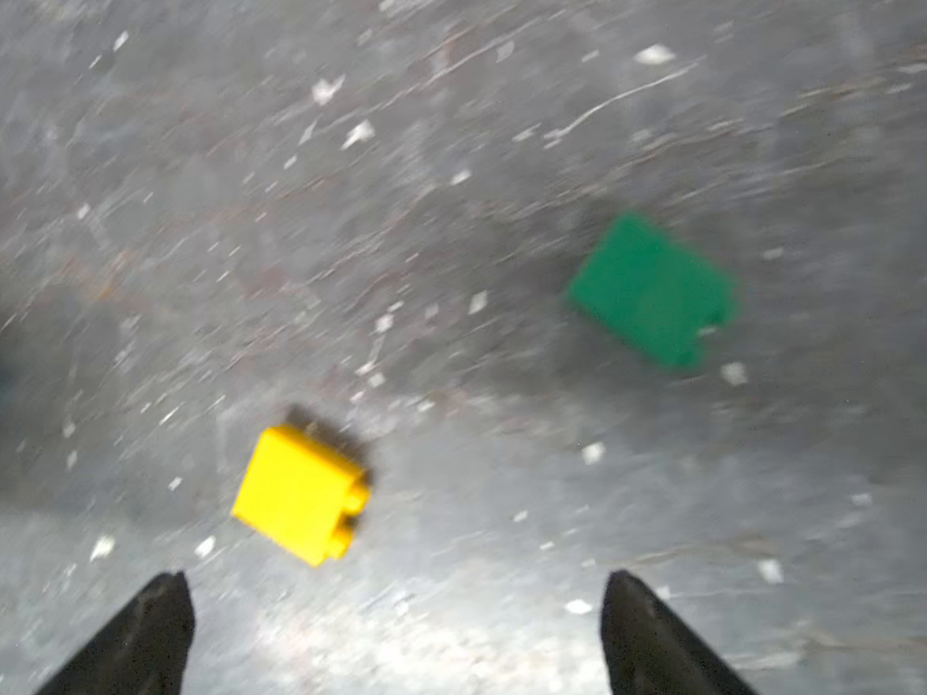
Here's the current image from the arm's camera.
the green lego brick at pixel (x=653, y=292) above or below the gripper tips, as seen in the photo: Above.
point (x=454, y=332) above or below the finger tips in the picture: Above.
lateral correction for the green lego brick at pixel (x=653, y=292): Right.
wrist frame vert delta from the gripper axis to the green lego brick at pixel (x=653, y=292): Up 1.3 cm.
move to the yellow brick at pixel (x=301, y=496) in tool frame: Left 3.8 cm / down 5.9 cm / forward 7.9 cm.
